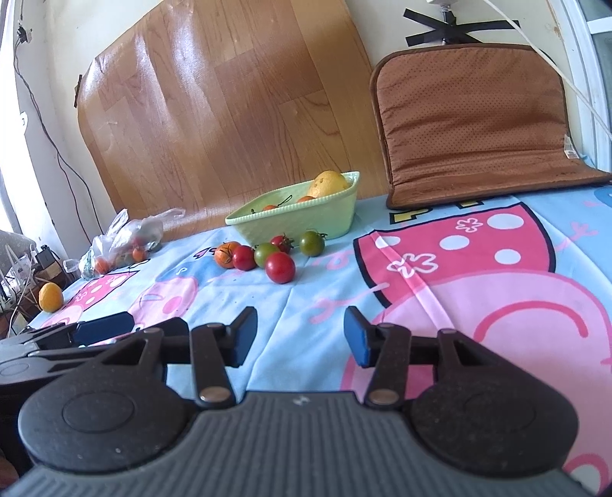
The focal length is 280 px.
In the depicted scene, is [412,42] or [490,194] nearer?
[490,194]

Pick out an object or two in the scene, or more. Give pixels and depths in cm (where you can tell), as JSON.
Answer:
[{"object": "yellow fruit", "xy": [328, 183], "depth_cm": 39.6}, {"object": "clear plastic bag", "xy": [122, 244]}, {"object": "pale green bowl", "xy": [302, 219], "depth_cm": 32.2}, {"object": "orange tomato", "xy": [226, 254], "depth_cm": 32.8}, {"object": "lone yellow-orange fruit", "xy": [51, 298]}, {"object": "brown cushion", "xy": [478, 122], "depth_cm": 36.9}]

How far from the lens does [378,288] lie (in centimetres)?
21.1

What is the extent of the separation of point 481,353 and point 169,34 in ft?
2.263

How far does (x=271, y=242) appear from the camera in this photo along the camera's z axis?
33.2 centimetres

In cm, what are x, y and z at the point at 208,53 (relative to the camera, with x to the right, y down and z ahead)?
(-17.5, -36.9, 43.5)

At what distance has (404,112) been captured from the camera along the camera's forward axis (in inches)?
15.96

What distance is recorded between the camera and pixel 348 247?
291 mm

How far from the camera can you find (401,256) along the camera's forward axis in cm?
24.4

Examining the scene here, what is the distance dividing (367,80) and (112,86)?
1.987ft

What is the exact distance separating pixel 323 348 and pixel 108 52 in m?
0.803

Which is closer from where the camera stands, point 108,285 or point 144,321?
point 144,321

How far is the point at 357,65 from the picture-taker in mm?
394

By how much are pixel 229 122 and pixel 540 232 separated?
518mm

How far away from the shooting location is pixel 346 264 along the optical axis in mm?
263

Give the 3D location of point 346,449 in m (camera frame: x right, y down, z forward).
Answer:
(0.008, 0.036, 0.041)

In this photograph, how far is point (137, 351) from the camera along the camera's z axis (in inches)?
2.99

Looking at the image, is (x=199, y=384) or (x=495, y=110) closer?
(x=199, y=384)
